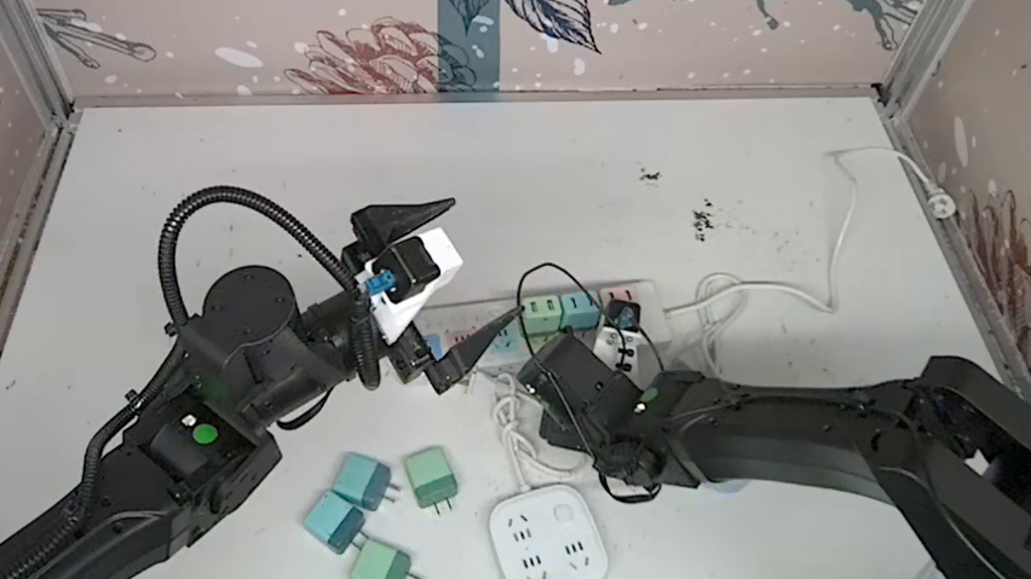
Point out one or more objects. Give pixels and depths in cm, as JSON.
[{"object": "teal charger plug", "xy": [367, 481], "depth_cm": 86.1}, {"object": "teal charger plug", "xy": [337, 522], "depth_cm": 84.0}, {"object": "white power strip cable", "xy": [942, 204], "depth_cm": 114.4}, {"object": "white square socket cube", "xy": [548, 542], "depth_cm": 82.4}]
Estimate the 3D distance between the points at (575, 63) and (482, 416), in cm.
53.9
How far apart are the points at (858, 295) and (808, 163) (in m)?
0.203
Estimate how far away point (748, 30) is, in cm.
120.6
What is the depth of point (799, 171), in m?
1.148
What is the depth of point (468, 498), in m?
0.878
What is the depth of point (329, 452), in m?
0.906
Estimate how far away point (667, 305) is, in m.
1.005
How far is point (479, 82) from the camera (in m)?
1.263
